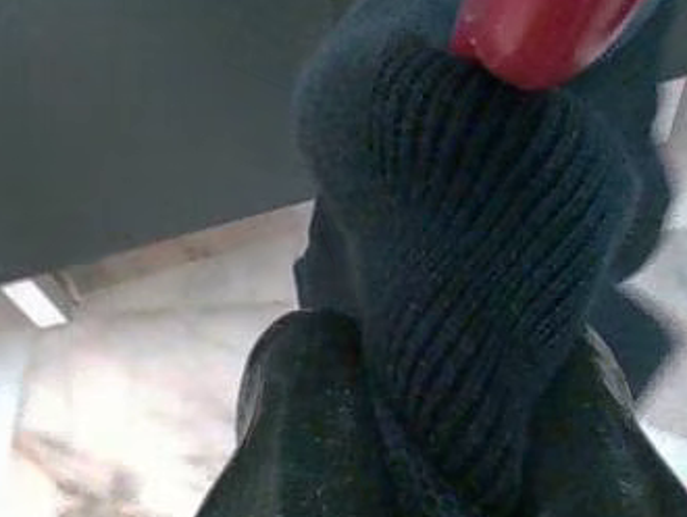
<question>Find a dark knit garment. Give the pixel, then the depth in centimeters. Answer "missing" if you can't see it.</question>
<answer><492, 215>, 6.4 centimetres</answer>
